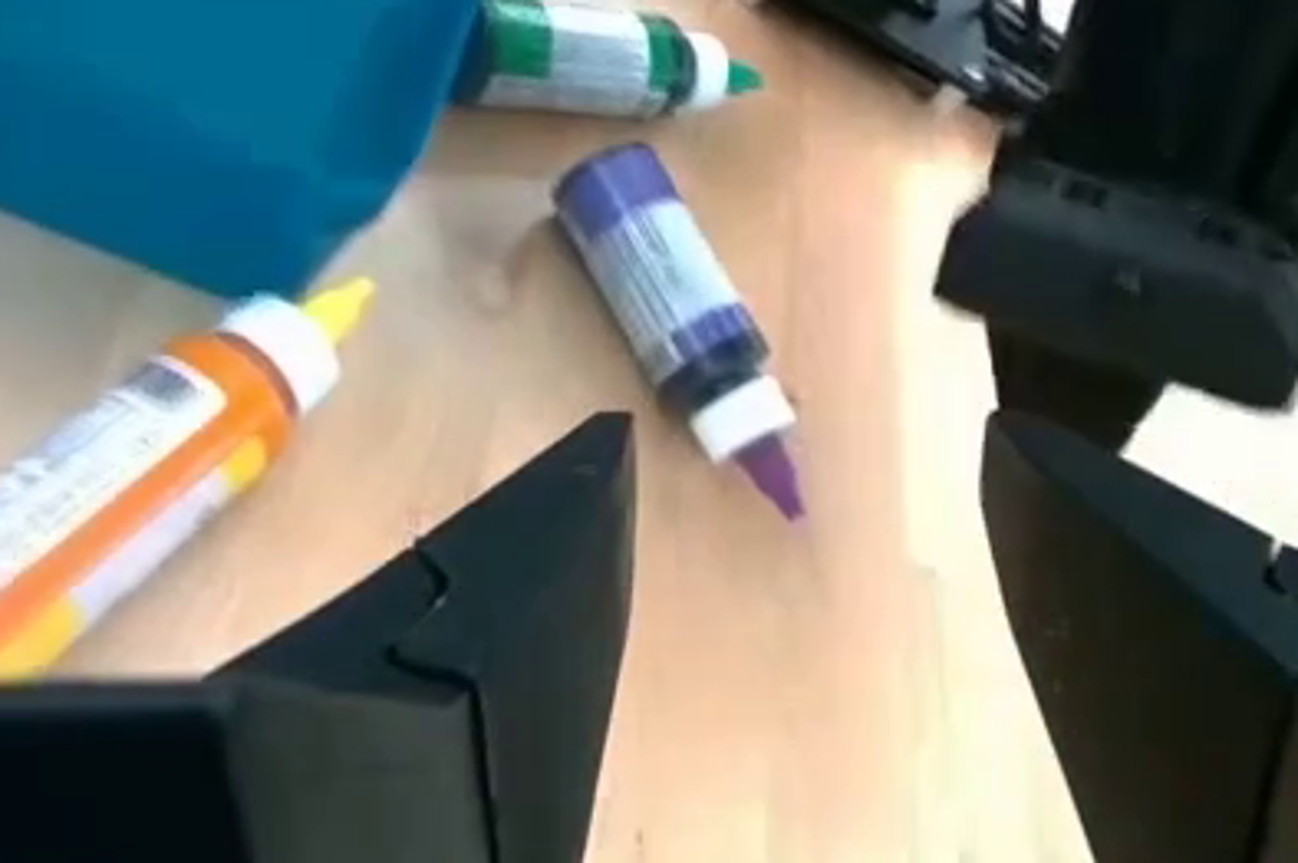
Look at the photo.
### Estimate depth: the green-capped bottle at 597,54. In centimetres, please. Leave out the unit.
34.1

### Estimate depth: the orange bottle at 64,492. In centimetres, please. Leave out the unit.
19.3

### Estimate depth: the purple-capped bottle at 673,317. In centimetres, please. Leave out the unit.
30.8

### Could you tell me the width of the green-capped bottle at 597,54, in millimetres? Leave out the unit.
35

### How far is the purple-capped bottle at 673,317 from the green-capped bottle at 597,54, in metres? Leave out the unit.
0.093

